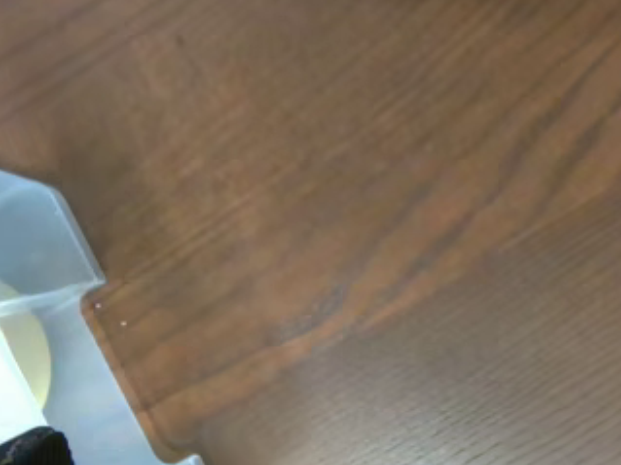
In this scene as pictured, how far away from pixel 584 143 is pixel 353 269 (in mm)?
126

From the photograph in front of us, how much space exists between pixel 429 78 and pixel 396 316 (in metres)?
0.117

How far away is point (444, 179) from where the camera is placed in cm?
30.3

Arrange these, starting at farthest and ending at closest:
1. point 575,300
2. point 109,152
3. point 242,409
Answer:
point 109,152 > point 242,409 > point 575,300

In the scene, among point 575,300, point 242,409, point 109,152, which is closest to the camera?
point 575,300

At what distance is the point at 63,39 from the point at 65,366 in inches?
6.90

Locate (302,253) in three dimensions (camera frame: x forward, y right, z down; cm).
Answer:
(32.1, -0.3, 1.1)

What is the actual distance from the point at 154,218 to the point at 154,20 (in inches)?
4.09

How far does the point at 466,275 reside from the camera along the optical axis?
11.79 inches

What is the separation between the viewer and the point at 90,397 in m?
0.347

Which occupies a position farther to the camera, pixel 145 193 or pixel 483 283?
pixel 145 193

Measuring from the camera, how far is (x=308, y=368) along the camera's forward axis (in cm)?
31.9

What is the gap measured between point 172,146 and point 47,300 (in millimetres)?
100

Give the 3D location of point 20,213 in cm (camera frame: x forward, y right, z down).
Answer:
(35.4, -15.4, -1.0)

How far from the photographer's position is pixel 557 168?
0.290m

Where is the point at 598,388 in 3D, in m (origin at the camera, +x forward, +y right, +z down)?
(0.283, 0.136, 0.073)

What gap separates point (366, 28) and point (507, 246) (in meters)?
0.127

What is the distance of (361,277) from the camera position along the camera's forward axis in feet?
1.026

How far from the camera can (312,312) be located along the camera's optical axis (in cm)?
31.9

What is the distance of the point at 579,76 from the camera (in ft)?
0.945

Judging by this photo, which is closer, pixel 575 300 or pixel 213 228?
pixel 575 300

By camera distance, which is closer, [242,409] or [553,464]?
[553,464]

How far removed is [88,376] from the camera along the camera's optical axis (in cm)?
34.5
